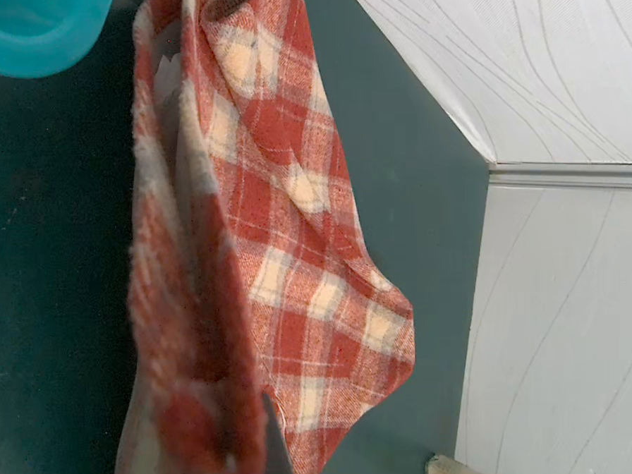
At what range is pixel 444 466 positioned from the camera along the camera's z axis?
27.49 inches

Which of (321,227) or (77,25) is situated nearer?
(77,25)

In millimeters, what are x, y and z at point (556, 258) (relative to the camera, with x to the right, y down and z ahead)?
(354, 21, 812)

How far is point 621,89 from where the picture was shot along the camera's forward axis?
587 mm

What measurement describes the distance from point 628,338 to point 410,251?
0.334 m

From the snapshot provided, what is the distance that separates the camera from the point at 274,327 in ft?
1.307

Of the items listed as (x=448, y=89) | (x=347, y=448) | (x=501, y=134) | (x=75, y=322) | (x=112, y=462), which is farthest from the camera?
(x=501, y=134)

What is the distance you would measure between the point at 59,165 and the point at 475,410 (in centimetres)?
72.9

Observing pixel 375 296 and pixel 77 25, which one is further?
pixel 375 296

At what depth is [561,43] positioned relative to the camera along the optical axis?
531 mm

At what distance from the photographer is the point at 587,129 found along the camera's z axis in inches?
27.26

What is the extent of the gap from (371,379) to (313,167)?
217 mm

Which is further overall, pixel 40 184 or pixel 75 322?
pixel 75 322

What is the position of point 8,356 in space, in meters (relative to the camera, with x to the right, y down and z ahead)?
(-0.171, 0.062, 0.249)

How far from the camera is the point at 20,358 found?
9.98 inches

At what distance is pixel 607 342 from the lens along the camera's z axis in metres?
0.758

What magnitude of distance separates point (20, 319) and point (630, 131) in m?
0.722

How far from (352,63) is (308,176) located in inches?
6.25

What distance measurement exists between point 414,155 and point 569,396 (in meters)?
0.392

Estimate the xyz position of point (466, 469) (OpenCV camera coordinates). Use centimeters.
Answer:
(17.9, 26.5, 68.9)

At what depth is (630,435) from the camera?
2.374 feet

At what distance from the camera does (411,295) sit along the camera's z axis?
2.095ft

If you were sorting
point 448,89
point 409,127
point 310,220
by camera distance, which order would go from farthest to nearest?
point 448,89 > point 409,127 > point 310,220
